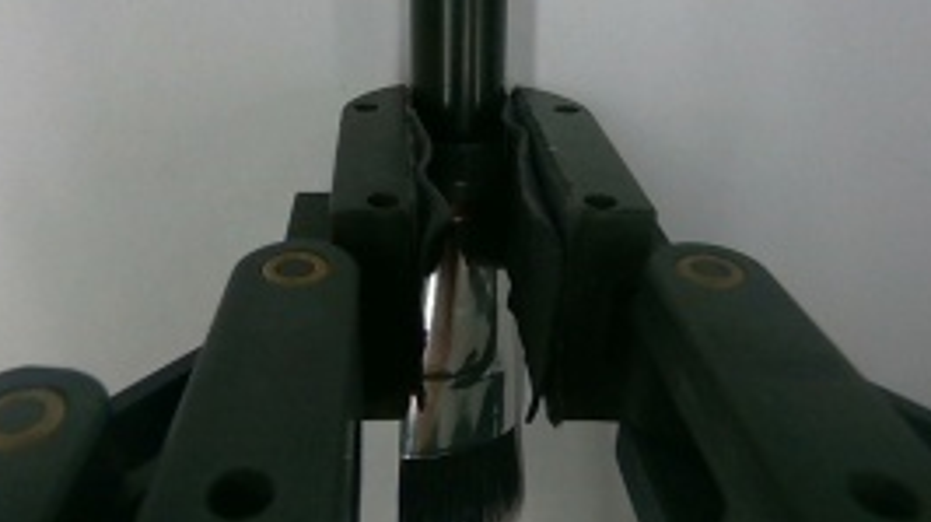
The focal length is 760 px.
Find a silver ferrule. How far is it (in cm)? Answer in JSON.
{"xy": [467, 401], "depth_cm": 9.7}
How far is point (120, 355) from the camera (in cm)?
11.9
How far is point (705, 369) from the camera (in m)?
0.063
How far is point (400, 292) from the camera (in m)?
0.082
